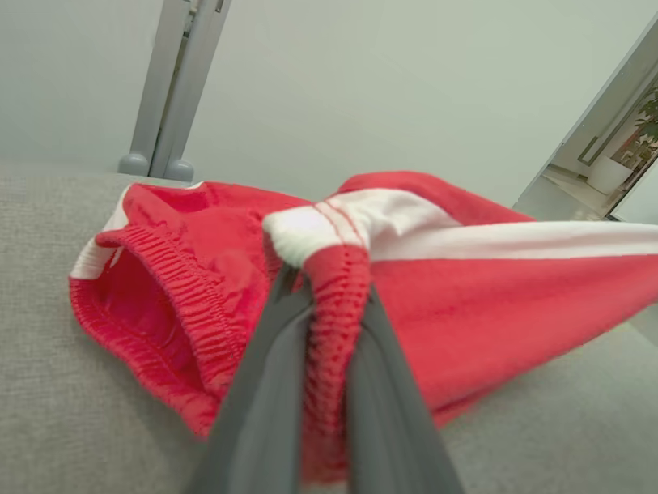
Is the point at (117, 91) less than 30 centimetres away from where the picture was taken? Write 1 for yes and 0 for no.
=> 0
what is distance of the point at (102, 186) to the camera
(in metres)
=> Estimated at 0.265 metres.
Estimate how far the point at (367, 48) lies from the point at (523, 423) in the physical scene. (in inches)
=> That's roughly 22.4 inches.
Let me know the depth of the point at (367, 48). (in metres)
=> The camera is 0.623 metres from the point at (367, 48).
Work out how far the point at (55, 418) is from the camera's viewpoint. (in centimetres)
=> That's 14.1 centimetres.
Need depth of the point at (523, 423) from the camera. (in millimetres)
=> I'd estimate 262 millimetres.
